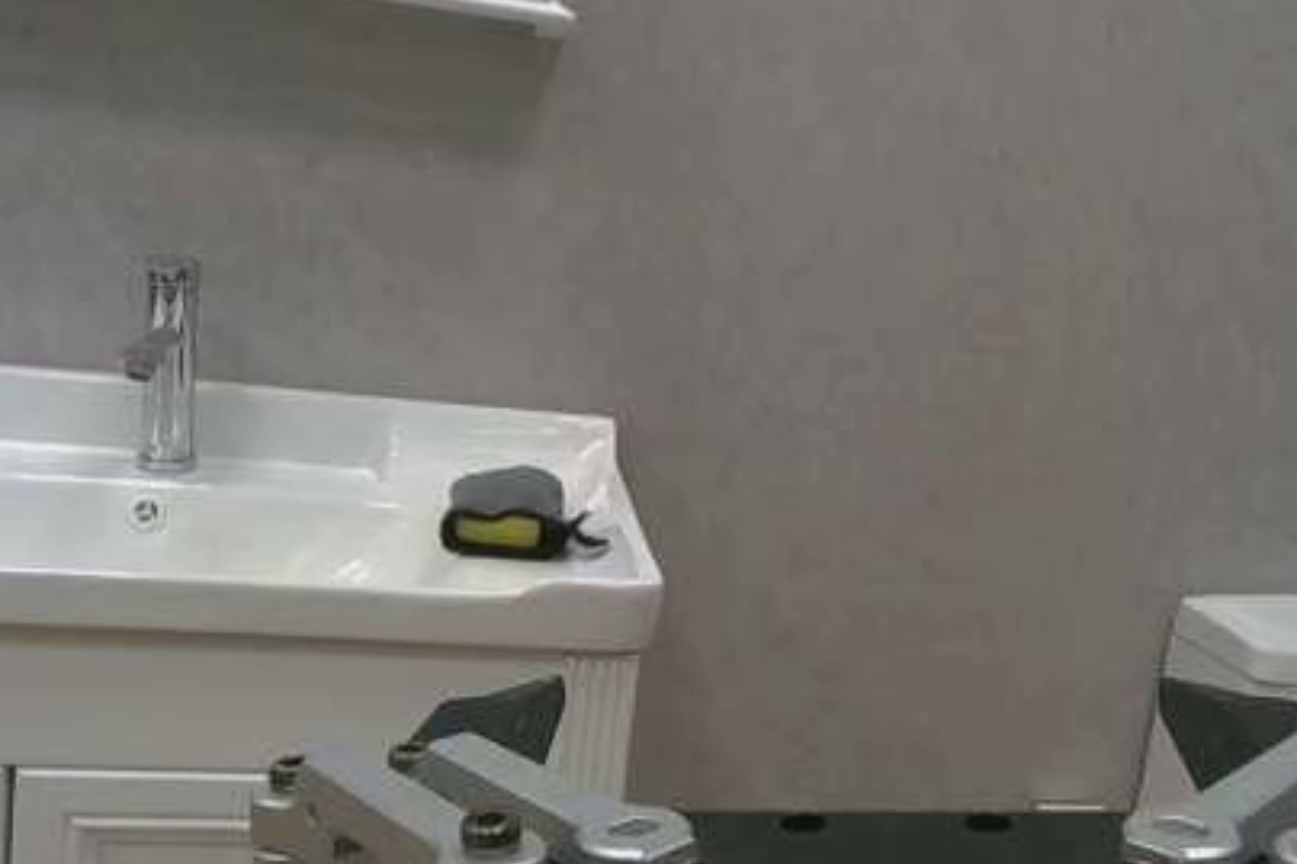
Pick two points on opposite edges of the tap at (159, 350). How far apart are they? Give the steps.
Real size: about 19.4 cm
Edges: (157, 473), (162, 258)
Size in pixels = sqrt((162 - 157)^2 + (473 - 258)^2) = 215 px
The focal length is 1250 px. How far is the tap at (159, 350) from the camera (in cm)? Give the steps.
Depth = focal length * real size / size in pixels = 1250 * 19.4 / 215 = 112.8 cm
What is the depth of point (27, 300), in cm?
114.4
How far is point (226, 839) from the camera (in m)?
0.809
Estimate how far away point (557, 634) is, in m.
0.843
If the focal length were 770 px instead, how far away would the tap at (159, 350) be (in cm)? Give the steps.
Depth = focal length * real size / size in pixels = 770 * 19.4 / 215 = 69.5 cm
